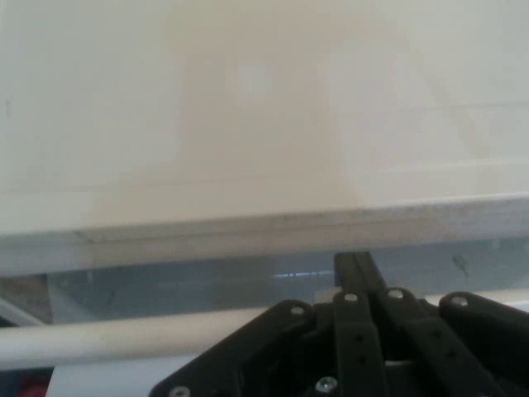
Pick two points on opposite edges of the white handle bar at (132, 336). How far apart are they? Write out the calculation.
Physical span: about 1.7 cm
Opposite edges: (131, 320), (134, 357)
Span in the image = sqrt((134 - 131)^2 + (357 - 320)^2) = 37 px
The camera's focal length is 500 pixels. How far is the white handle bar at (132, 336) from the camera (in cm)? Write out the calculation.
Distance = focal length * physical span / span in the image = 500 * 1.7 / 37 = 23.0 cm
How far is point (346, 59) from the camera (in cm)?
28.5
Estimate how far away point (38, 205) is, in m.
0.240
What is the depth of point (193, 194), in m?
0.244
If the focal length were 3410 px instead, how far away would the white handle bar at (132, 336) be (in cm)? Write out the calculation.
Distance = focal length * physical span / span in the image = 3410 * 1.7 / 37 = 156.7 cm
